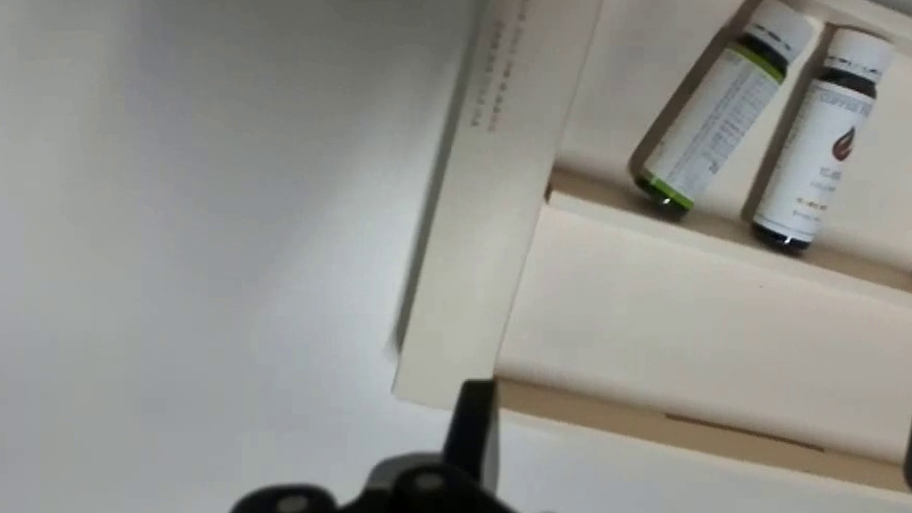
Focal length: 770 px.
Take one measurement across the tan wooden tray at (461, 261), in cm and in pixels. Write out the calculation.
Real size ≈ 19.0 cm
Edge pixels: (763, 463), (868, 1)
Size in the image = √((868 - 763)² + (463 - 1)²) = 474 px
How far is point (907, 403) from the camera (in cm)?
35.4
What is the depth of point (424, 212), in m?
0.296
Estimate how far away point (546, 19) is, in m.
0.248
